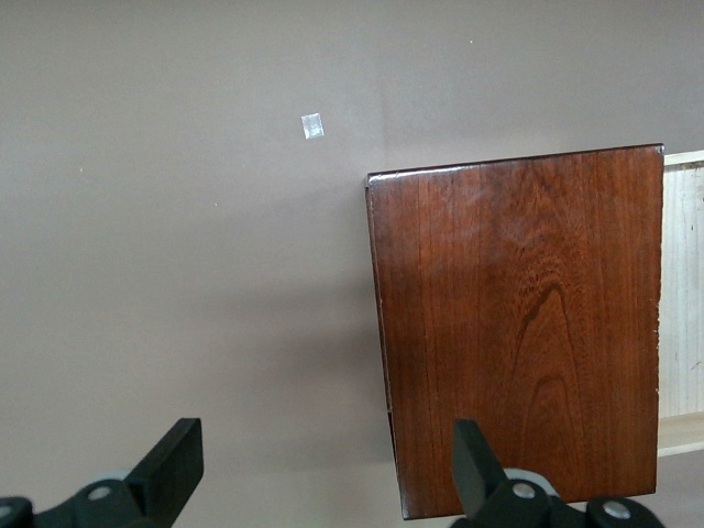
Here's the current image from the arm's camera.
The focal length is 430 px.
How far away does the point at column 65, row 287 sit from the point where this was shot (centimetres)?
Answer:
The point at column 65, row 287 sits about 59.4 cm away.
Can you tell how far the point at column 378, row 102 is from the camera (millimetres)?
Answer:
Estimated at 554 mm.
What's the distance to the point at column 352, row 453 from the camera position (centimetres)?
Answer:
Somewhere near 64.2 cm.
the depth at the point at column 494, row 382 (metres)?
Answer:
Depth: 0.400 m.
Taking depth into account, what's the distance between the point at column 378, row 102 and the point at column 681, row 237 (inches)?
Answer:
Around 15.3 in, point to point.
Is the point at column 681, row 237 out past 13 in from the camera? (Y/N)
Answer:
Y.
